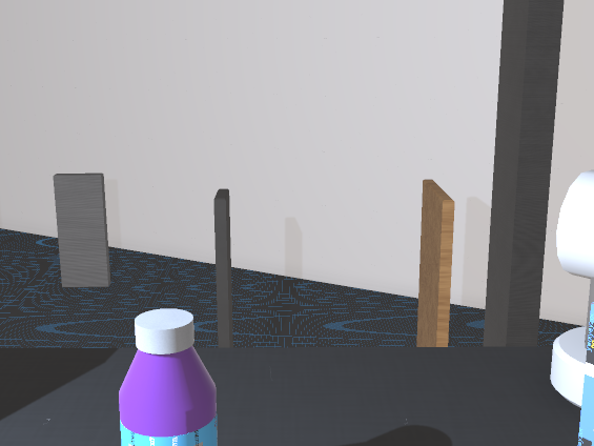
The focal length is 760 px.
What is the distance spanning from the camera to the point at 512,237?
1.955 m

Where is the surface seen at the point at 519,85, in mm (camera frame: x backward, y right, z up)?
(-1885, 545, 336)

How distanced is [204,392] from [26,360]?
0.324 m

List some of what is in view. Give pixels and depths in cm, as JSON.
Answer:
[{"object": "bottle", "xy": [167, 400], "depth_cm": 37.5}]

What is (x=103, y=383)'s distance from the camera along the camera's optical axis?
60.7 cm

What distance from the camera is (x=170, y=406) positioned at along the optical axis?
375 millimetres

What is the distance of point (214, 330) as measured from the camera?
2950 mm

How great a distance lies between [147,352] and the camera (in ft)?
1.241

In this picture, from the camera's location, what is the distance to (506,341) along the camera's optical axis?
2019 mm

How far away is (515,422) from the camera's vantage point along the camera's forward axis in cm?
55.0

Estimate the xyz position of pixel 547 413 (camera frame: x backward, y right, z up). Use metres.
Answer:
(-0.562, 0.182, -0.139)

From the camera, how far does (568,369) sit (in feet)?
1.880
